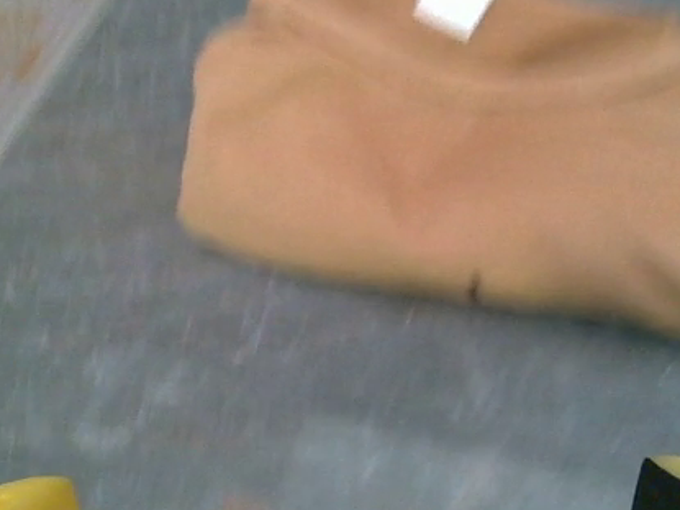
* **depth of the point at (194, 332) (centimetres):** 24
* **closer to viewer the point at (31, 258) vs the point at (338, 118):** point at (338, 118)
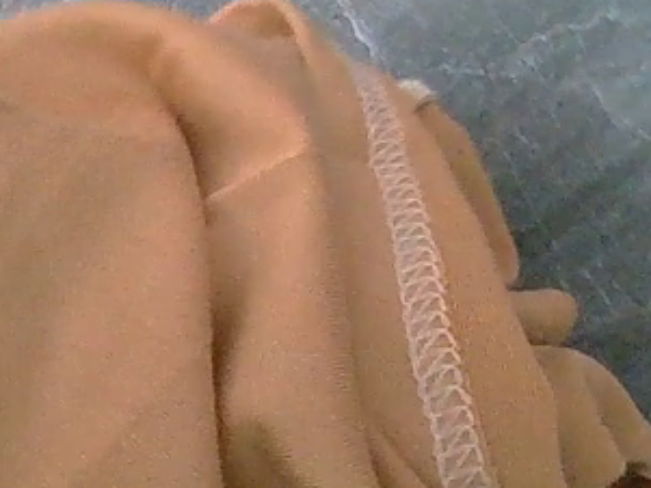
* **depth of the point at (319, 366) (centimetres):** 10
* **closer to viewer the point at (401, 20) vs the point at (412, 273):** point at (412, 273)
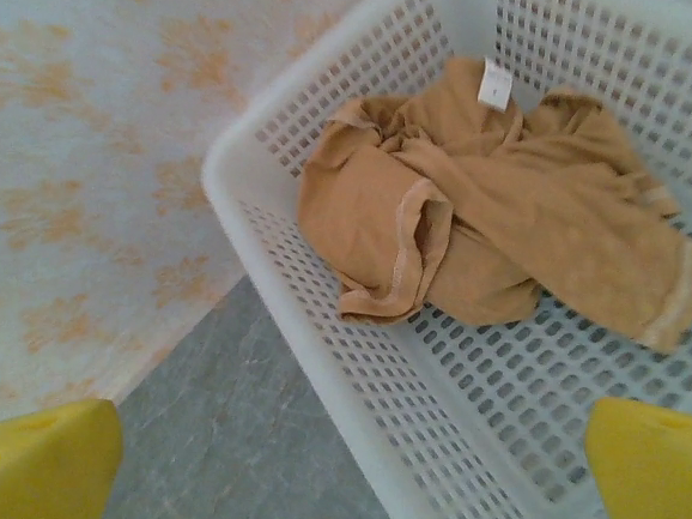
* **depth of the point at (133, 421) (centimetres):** 41
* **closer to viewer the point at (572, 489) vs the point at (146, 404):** point at (572, 489)
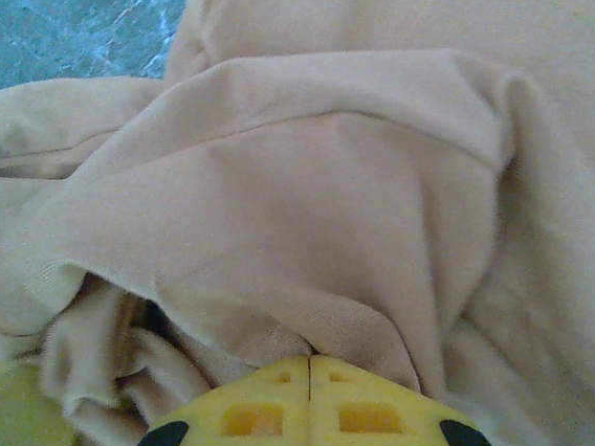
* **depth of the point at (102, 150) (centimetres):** 11
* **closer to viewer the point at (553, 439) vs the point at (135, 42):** point at (553, 439)
